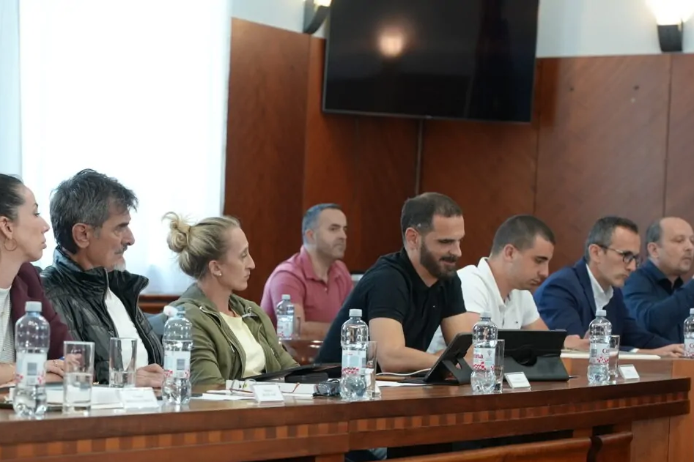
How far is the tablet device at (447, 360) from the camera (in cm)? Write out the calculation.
Edge pixels: (390, 380), (470, 382)
True span ≈ 23.4 cm
Span in pixels = √((470 - 390)² + (382 - 380)²) = 80 px
Focal length ≈ 2280 px
Depth = focal length · true span / span in pixels = 2280 · 23.4 / 80 = 666.9 cm
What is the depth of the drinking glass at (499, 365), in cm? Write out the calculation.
Edge pixels: (500, 339), (498, 392)
True span ≈ 14.7 cm
Span in pixels = √((500 - 498)² + (392 - 339)²) = 53 px
Depth = focal length · true span / span in pixels = 2280 · 14.7 / 53 = 632.4 cm
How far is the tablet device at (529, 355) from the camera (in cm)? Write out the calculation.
Edge pixels: (498, 335), (566, 335)
True span ≈ 21.0 cm
Span in pixels = 566 - 498 = 68 px
Depth = focal length · true span / span in pixels = 2280 · 21.0 / 68 = 704.1 cm
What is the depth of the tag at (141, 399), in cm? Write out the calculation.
Edge pixels: (120, 399), (157, 399)
True span ≈ 7.7 cm
Span in pixels = 157 - 120 = 37 px
Depth = focal length · true span / span in pixels = 2280 · 7.7 / 37 = 474.5 cm
